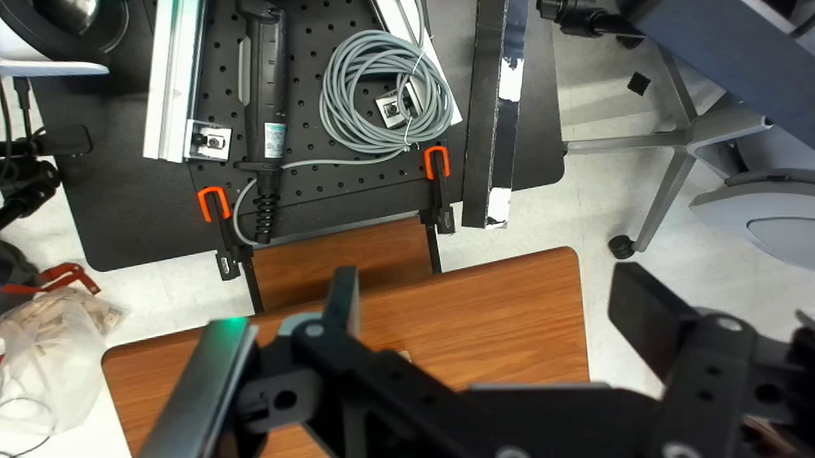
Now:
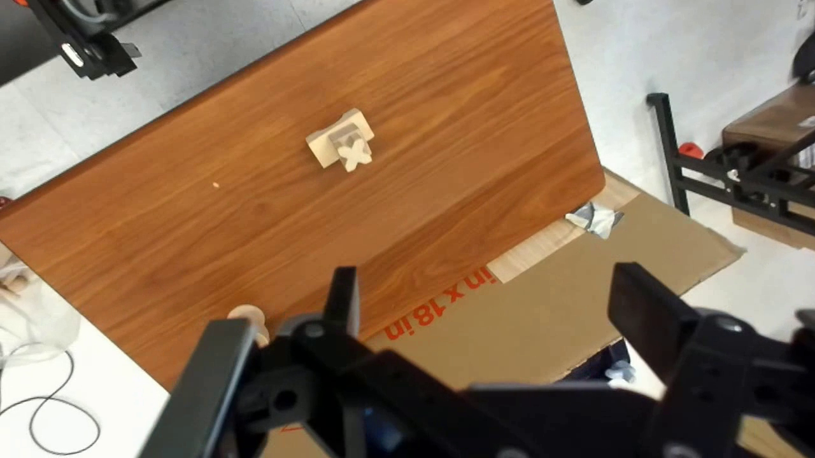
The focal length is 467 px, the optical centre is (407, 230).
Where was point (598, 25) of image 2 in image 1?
hidden
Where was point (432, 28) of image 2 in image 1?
[485, 309]
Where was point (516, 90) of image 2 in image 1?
[538, 371]
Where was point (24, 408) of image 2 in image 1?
out of view
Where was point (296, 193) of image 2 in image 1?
hidden
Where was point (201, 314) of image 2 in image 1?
out of view
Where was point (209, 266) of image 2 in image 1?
hidden
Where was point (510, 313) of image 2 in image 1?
out of view
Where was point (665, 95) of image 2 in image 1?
hidden
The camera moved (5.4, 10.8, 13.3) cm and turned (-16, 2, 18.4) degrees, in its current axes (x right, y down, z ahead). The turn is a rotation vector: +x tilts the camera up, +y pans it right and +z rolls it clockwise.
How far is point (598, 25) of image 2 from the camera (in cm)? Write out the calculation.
In image 1: hidden, so can't triangulate
Estimated depth ≈ 124.7 cm
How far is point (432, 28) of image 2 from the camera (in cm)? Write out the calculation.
In image 1: (485, 309)
Lens distortion: small
With the camera's turn undone = (485, 309) rotated by (16, -2, -18.4) degrees = (468, 154)
Shift in y = 154 - 28 = 126 px
Pixels from centre = 154 - 230 = -76 px
Depth = (focal length * move down - pixels from centre * move ahead) / shift = (467 * 10.8 - (-76) * 13.3) / 126 = (5043.6 - (-1010.8)) / 126 = 6054.4 / 126 = 48.1 cm
